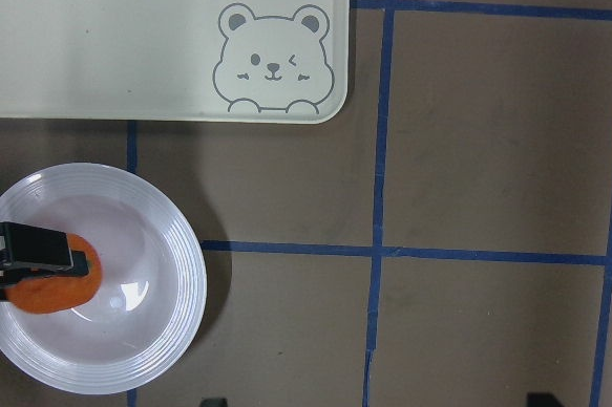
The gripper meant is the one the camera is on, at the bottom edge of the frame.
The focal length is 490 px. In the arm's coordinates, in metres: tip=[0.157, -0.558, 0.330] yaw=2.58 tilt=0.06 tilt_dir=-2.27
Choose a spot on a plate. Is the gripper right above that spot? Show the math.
Plate: at (108, 345)
Spot straight below the gripper: (348, 272)
Offset right in the picture ≈ -0.241 m
Offset up in the picture ≈ -0.066 m
Picture right, in the arm's axes = (cos(yaw), sin(yaw)) = (cos(2.58), sin(2.58)) = (-0.846, 0.533)
Picture up, in the arm's axes = (-sin(yaw), cos(yaw)) = (-0.533, -0.846)
Move = offset right · picture right + offset up · picture up = -0.241 · (-0.846, 0.533) + (-0.066) · (-0.533, -0.846) = (0.239, -0.073) m
Target = tip + move = (0.157, -0.558) + (0.239, -0.073) = (0.396, -0.631) m
Length of the move = √(0.239² + (-0.073)²) = 0.250 m
Lined up (within 0.02 m)? 0.250 ≥ 0.02, so no
